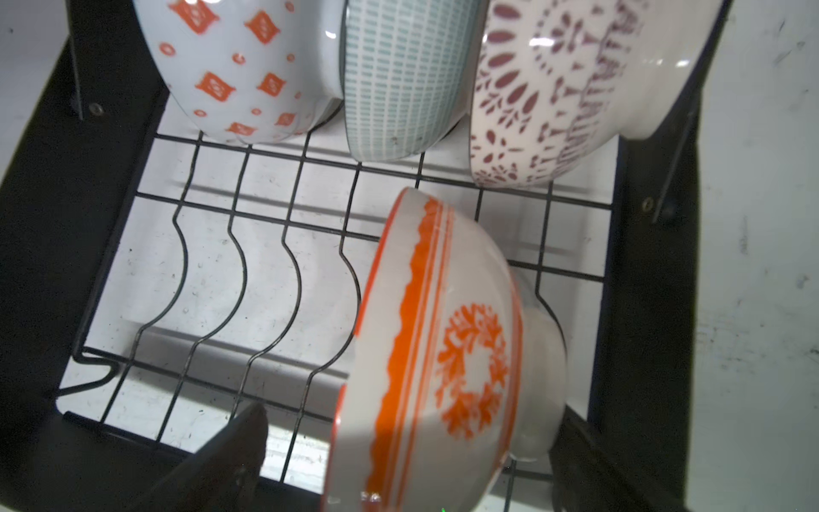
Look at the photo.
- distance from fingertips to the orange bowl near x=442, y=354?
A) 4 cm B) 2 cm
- A)
